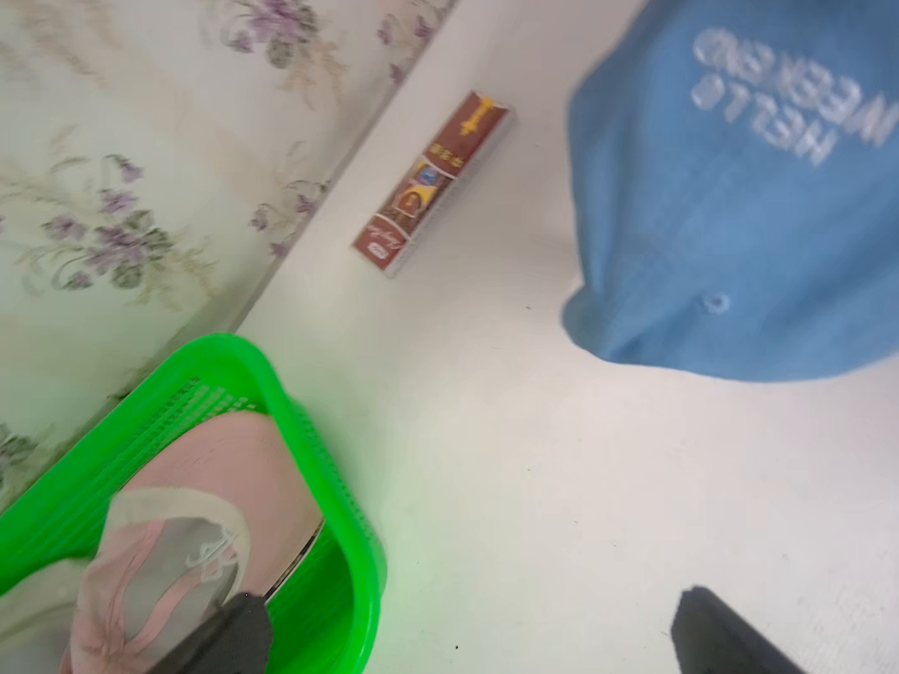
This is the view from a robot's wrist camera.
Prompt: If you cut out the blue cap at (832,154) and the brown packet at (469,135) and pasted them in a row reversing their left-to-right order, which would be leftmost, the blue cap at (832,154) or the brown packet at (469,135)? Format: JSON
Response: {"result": "the blue cap"}

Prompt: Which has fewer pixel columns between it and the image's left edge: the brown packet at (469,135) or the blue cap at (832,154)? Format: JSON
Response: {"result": "the brown packet"}

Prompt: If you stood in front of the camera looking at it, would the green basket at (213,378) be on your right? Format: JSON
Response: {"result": "yes"}

